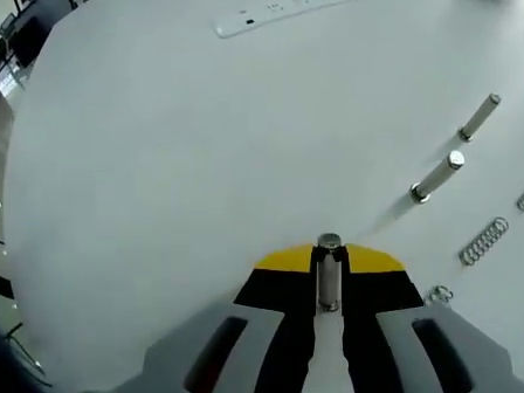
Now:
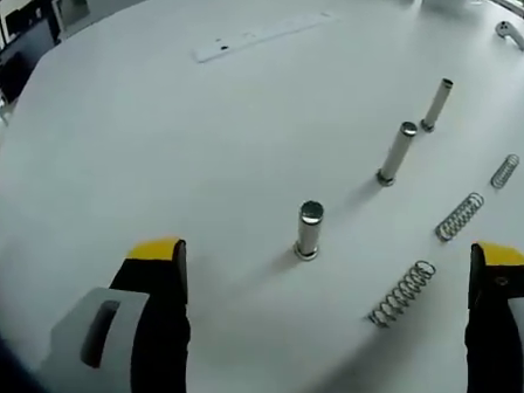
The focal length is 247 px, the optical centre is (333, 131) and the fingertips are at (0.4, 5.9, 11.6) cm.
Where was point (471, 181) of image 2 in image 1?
[499, 201]
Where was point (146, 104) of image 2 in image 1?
[165, 86]
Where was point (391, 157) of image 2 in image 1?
[431, 180]
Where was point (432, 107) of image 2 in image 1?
[473, 118]
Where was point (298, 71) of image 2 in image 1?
[330, 55]
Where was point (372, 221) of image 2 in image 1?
[401, 241]
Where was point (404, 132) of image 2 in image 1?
[450, 163]
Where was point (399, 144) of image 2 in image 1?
[442, 172]
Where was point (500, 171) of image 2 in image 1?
out of view
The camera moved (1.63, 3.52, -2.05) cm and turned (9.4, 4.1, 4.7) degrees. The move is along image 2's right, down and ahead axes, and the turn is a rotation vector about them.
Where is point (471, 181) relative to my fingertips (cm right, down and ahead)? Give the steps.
Same point in image 1: (499, 201)
Lens distortion: too large to triangulate
Depth by eye ≈ 20.1 cm
Right of the camera ≈ 12.9 cm
Down from the camera ≈ 4.7 cm
Offset = (right, down, depth) − fingertips = (12.9, 4.7, 20.1) − (0.4, 5.9, 11.6) = (12.5, -1.2, 8.5) cm
Between the fingers? no
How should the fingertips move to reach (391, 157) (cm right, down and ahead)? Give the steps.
Same point in image 1: (431, 180)
Lens distortion: small
Corrected for the turn = (431, 180) rotated by (-9.4, -4.1, -4.7) degrees = (420, 214)
Parallax in y = 214 − 157 = 57 px
Pixels from centre = 214 − 131 = 83 px
Depth = (focal length × move down − pixels from centre × move ahead) / parallax = (247 × 3.52 − 83 × (-2.05)) / 57 = (869.44 − (-170.15)) / 57 = 1039.59 / 57 = 18.2 cm
Right of the camera ≈ 4.4 cm
Down from the camera ≈ 2.0 cm
Offset = (right, down, depth) − fingertips = (4.4, 2.0, 18.2) − (0.4, 5.9, 11.6) = (4.0, -3.9, 6.6) cm
Between the fingers? no
